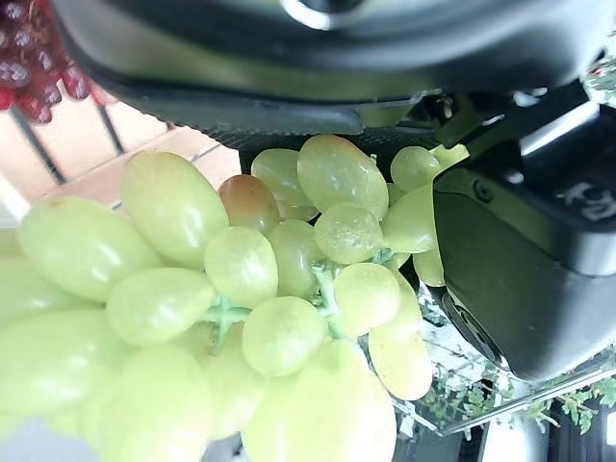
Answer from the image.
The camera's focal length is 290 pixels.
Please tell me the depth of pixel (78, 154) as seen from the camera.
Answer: 0.321 m
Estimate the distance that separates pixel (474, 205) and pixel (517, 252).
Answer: 0.013 m
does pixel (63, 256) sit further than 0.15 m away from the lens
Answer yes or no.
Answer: no
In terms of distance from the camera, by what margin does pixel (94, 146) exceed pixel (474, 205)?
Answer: 0.268 m
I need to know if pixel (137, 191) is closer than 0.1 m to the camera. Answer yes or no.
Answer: yes
